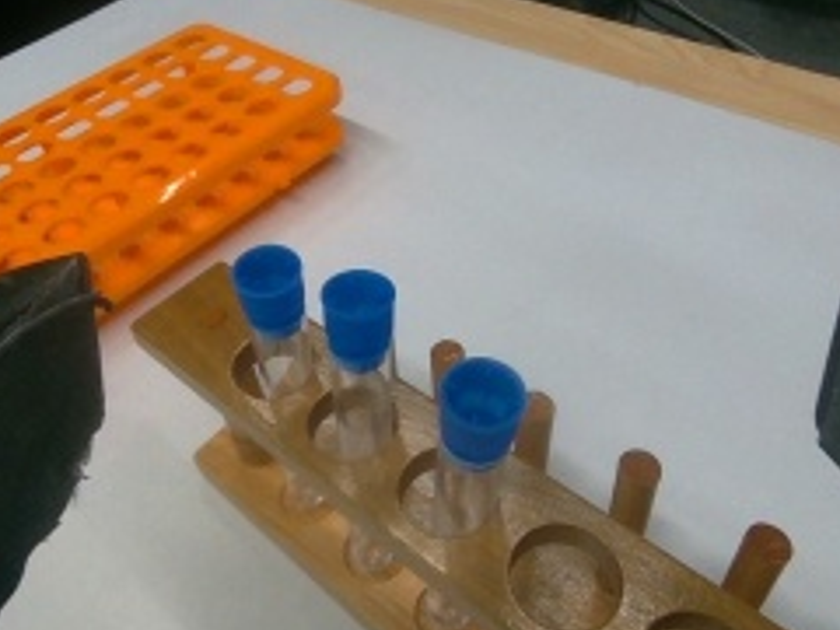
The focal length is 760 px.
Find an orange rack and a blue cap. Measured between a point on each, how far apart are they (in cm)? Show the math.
Orange rack: pixel (148, 155), depth ≈ 35.5 cm
Blue cap: pixel (481, 390), depth ≈ 14.8 cm
Offset in the image plane ≈ 14.5 cm
Depth offset = 35.5 - 14.8 = 20.7 cm
Total distance = √(offset in the image plane² + depth offset²) = √(14.5² + 20.7²) = 25.3 cm
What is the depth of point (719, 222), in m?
0.349
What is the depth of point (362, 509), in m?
0.172
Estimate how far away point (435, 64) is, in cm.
48.2
